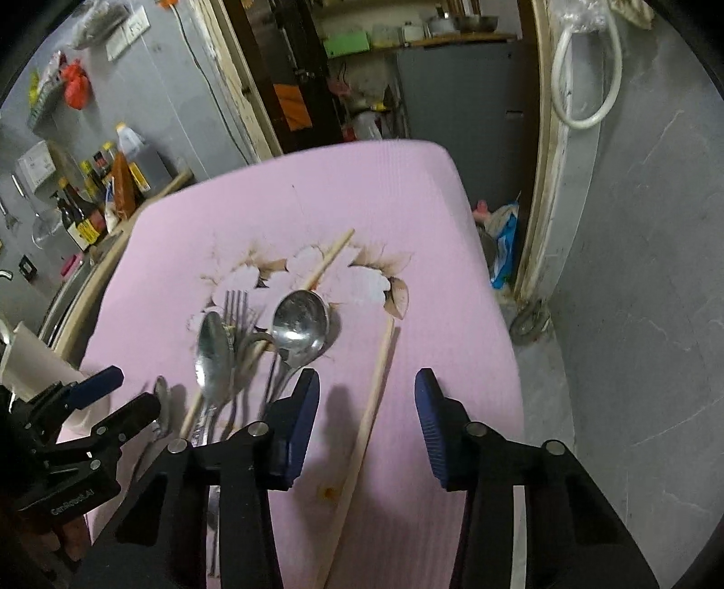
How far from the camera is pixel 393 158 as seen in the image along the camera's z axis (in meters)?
0.280

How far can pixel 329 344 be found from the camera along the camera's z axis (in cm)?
16.4

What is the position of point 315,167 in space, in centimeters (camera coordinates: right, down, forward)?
(-5.9, -16.5, 30.1)

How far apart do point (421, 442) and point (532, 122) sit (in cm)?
78.6

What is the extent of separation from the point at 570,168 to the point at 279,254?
71.3 cm

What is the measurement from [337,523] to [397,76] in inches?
41.36

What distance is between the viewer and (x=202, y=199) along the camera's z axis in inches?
12.86

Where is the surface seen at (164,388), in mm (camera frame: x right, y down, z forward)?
(-137, 57, 148)

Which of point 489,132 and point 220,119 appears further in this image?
point 489,132

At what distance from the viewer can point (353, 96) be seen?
143.2 centimetres

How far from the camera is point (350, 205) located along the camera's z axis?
0.250 m

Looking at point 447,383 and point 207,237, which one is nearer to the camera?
point 447,383

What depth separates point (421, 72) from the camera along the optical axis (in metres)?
0.638

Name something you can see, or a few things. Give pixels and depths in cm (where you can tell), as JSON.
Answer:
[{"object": "grey wall", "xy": [634, 227]}, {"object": "round spoon", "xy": [301, 326], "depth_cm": 15.8}, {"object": "wooden chopstick", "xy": [369, 408], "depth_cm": 13.2}]

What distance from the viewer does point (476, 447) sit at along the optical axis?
2.78 inches

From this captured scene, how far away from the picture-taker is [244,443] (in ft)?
0.231

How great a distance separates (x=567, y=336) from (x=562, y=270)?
0.730 ft

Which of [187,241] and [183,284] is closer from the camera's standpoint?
[183,284]
